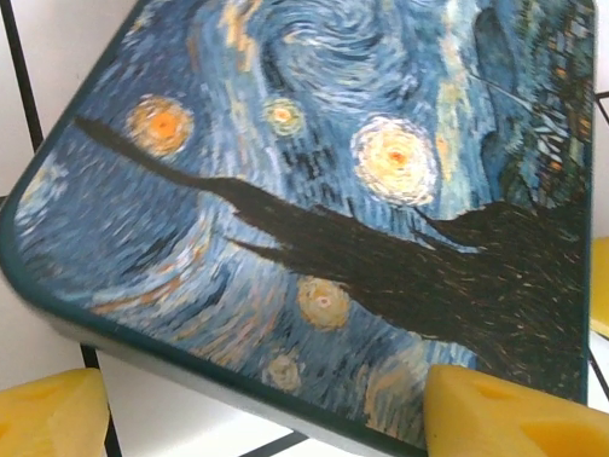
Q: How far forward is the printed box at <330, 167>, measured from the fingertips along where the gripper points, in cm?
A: 3.2 cm.
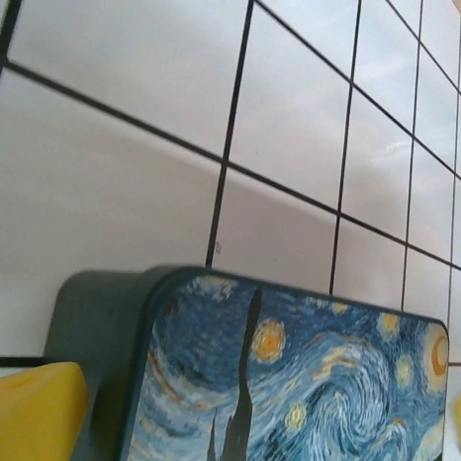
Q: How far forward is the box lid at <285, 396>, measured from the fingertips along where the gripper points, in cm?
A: 1.5 cm.
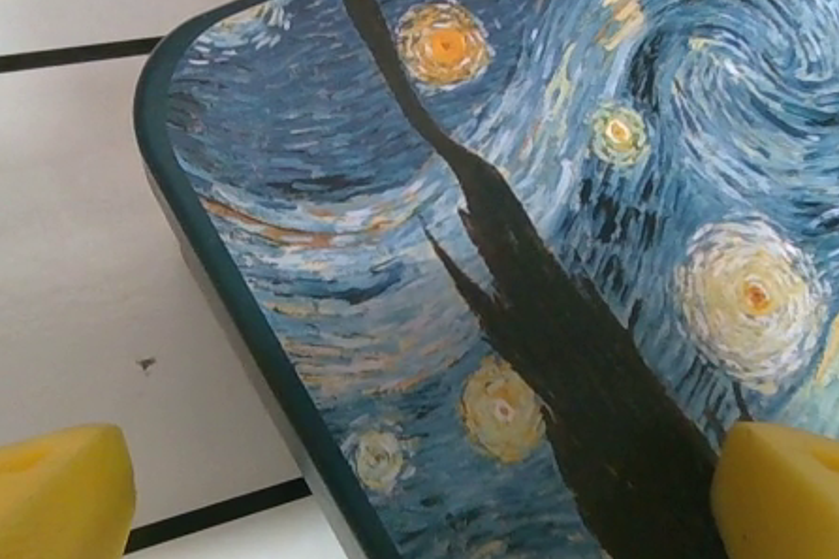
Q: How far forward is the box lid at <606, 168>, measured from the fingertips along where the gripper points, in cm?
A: 2.2 cm.
